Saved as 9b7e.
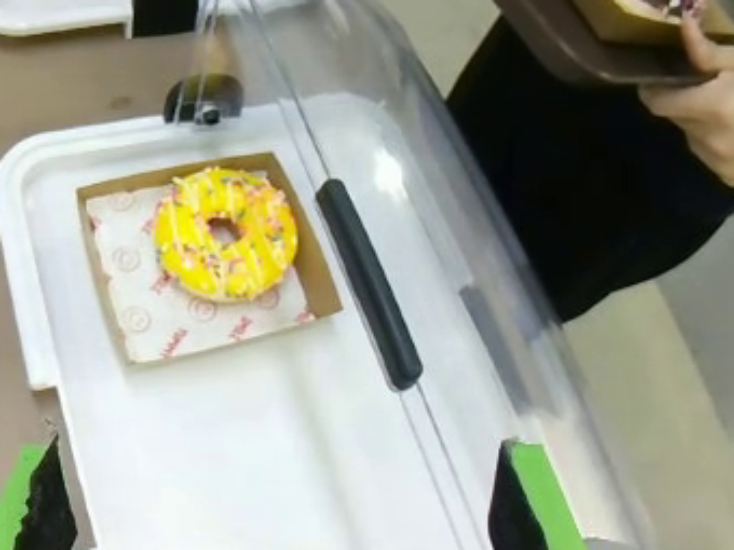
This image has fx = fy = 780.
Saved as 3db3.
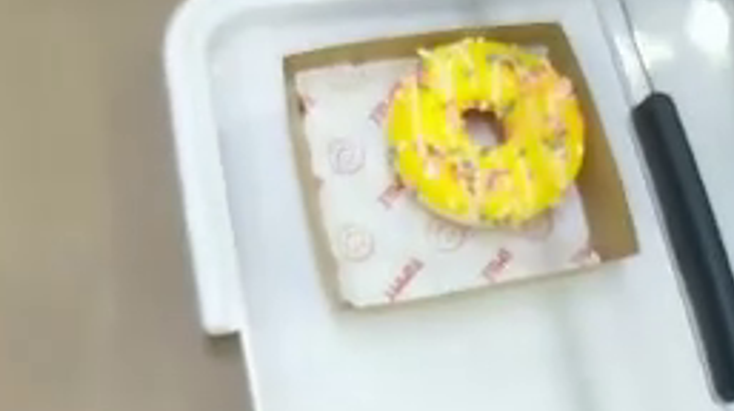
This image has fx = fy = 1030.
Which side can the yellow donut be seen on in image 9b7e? left
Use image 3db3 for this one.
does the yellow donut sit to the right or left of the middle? right
